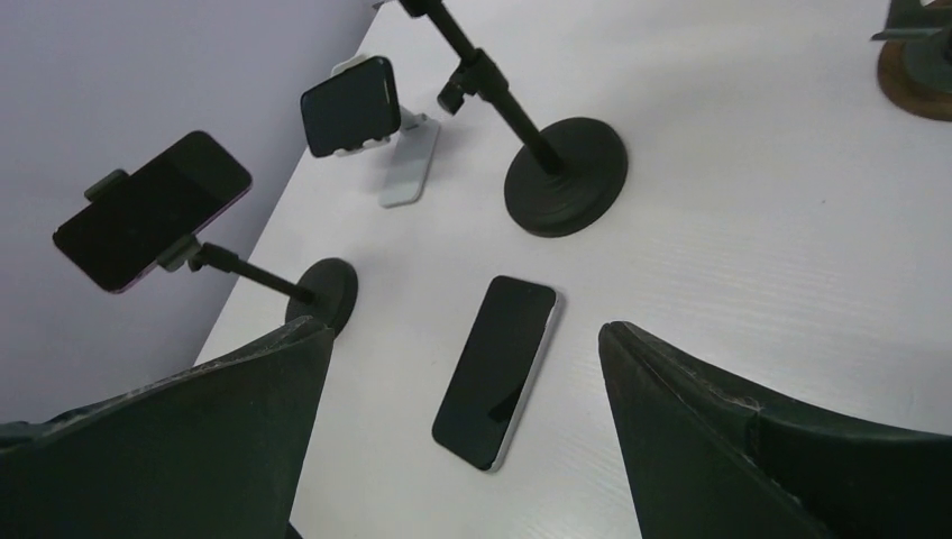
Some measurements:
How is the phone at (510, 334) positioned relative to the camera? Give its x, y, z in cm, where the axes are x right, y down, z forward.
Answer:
(3.0, 5.2, 38.1)
